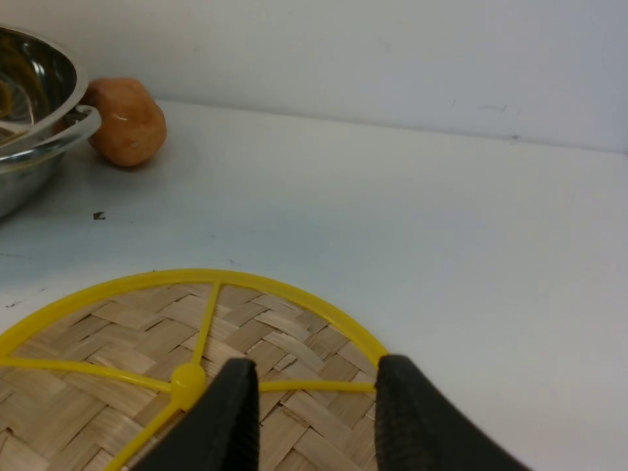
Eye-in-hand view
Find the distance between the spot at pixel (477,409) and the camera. 308 mm
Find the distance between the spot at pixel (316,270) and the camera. 396 mm
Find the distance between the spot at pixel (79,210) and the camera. 430 mm
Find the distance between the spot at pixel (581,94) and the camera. 561 mm
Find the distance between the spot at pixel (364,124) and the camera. 602 mm
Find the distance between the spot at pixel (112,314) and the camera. 326 mm
